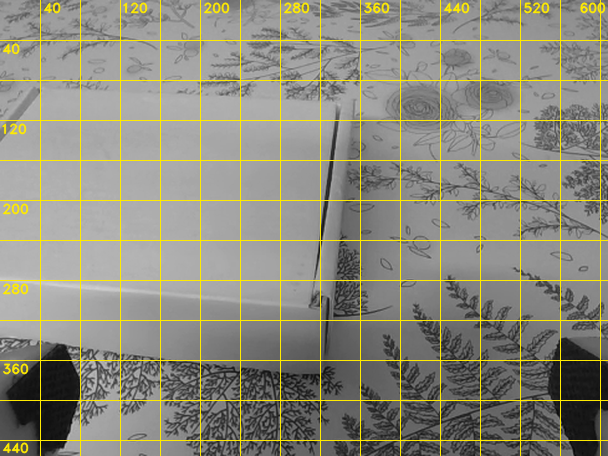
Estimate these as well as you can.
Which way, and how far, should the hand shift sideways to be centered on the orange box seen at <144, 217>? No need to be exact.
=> Left 6cm.
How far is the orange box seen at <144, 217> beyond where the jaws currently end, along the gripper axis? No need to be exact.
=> 8cm.
